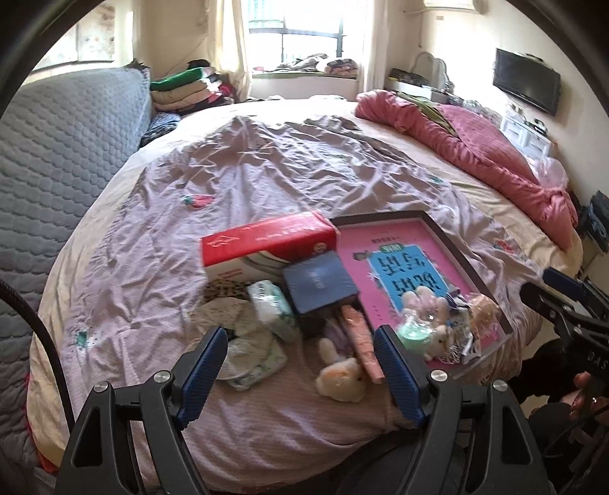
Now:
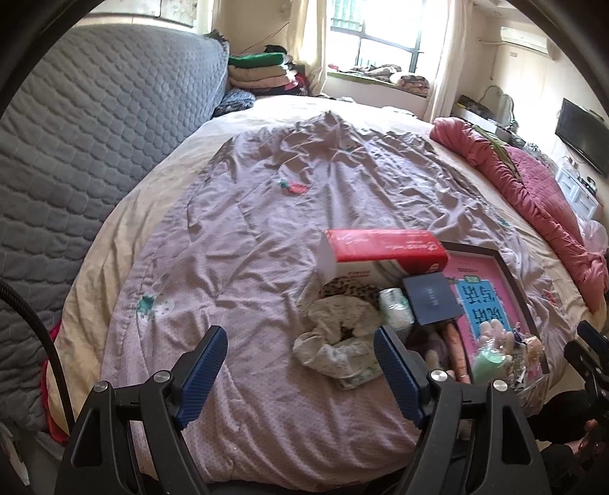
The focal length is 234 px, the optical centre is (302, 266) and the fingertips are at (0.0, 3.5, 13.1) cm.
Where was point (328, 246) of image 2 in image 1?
[201, 253]
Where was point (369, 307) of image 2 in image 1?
[247, 305]
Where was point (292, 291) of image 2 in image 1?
[184, 302]
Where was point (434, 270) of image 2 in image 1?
[323, 250]
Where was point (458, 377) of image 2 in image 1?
[363, 364]
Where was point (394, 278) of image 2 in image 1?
[274, 269]
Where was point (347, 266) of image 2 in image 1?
[215, 268]
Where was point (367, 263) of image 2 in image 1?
[235, 261]
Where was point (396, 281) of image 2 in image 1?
[277, 272]
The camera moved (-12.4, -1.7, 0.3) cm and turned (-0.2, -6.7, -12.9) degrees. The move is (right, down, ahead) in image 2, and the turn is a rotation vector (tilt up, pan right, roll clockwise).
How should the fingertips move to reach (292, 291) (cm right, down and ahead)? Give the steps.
In image 1: (184, 302)
Lens distortion: too large to triangulate
Estimated depth ≈ 31.7 cm
Right of the camera = (x − centre x) × depth ÷ focal length = (292 − 302) × 31.7 ÷ 234 = -1.4 cm
Down from the camera = (y − centre y) × depth ÷ focal length = (291 − 266) × 31.7 ÷ 234 = 3.4 cm
From the fingertips = (right, down, depth) − fingertips = (-1.4, 3.4, 31.7) − (0.0, 3.5, 13.1) = (-1.4, -0.1, 18.6) cm
Would the fingertips close on that exact spot? no
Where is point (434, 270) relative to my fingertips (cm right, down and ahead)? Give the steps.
In image 1: (323, 250)
Lens distortion: too large to triangulate
Estimated depth ≈ 29.9 cm
Right of the camera ≈ 19.1 cm
Down from the camera ≈ 0.6 cm
From the fingertips = (right, down, depth) − fingertips = (19.1, 0.6, 29.9) − (0.0, 3.5, 13.1) = (19.1, -2.9, 16.8) cm
Would the fingertips close on that exact spot? no
